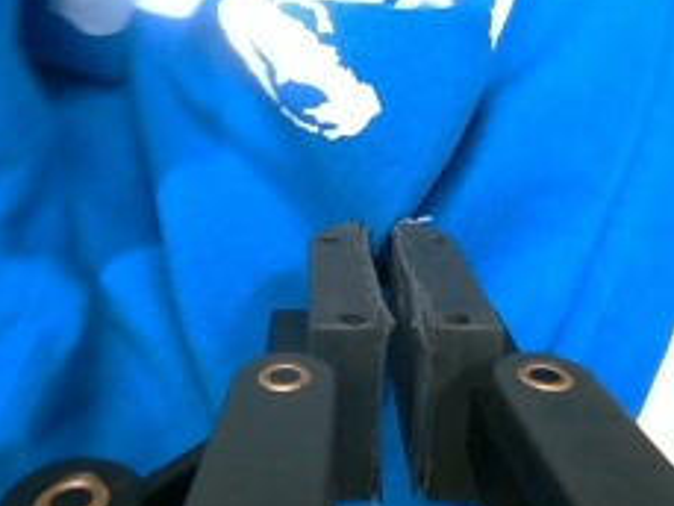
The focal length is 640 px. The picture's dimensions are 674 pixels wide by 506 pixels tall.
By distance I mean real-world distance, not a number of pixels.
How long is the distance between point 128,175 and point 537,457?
115 millimetres

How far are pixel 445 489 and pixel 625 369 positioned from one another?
0.057 metres

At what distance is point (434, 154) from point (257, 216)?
0.037 m

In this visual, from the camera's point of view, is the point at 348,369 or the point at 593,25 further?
the point at 593,25

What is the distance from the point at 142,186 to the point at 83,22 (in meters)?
0.041

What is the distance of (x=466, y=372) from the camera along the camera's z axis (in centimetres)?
8.1

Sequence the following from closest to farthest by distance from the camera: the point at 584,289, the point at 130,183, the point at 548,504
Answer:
the point at 548,504 < the point at 584,289 < the point at 130,183

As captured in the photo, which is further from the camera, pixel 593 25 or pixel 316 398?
pixel 593 25

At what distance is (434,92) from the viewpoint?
0.428 ft

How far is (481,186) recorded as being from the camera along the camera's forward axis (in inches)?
5.11

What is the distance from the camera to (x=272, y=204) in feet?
0.413

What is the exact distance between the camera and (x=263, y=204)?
0.411ft

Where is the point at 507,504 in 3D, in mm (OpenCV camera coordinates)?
(19, 28, 72)

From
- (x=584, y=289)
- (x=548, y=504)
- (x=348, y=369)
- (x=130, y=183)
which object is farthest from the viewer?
(x=130, y=183)

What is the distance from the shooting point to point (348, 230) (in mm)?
115

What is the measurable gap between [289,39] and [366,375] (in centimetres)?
8.5

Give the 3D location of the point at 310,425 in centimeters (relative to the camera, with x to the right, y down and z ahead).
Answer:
(-0.3, 1.7, 6.4)

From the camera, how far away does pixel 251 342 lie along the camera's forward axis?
0.115 metres

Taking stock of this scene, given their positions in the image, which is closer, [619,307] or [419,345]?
[419,345]

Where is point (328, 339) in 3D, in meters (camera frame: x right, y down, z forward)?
(-0.001, 0.011, 0.080)

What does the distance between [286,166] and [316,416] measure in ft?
0.234

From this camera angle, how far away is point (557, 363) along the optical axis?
0.075 m

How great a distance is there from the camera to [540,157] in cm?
13.2
